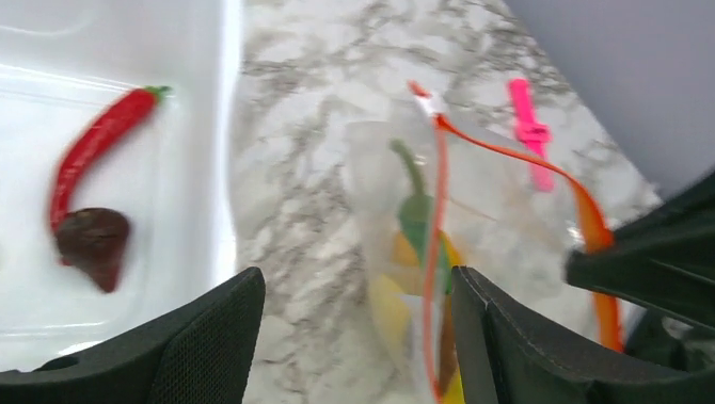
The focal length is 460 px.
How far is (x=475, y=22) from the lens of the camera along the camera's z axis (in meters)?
0.65

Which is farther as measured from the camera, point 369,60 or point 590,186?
point 590,186

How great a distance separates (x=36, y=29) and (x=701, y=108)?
0.76 m

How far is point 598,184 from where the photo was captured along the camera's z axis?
24.33 inches

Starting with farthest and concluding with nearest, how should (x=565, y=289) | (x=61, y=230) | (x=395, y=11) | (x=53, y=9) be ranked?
(x=395, y=11)
(x=565, y=289)
(x=53, y=9)
(x=61, y=230)

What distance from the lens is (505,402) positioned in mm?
86

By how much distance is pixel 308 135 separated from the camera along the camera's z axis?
1.589 ft

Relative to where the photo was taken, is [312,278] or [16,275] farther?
[312,278]

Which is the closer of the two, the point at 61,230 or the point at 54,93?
the point at 61,230

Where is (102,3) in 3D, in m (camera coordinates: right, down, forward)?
(-0.194, -0.151, 0.364)

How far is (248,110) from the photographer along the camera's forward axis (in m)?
0.47

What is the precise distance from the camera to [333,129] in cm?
49.9

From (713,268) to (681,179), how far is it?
58.0 centimetres

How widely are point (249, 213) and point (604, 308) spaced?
306mm

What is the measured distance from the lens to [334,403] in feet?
1.29

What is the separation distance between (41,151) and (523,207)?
19.35 inches

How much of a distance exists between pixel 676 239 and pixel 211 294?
7.51 inches

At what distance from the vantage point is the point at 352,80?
533mm

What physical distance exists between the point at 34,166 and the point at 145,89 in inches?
4.24

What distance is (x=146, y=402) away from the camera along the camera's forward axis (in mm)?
72

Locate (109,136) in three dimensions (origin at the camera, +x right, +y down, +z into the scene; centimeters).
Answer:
(-20.1, -5.3, 38.6)

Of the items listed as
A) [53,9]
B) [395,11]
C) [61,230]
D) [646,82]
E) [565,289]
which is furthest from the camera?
[646,82]

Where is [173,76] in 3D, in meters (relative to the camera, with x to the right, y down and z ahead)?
(-0.170, -0.117, 0.441)
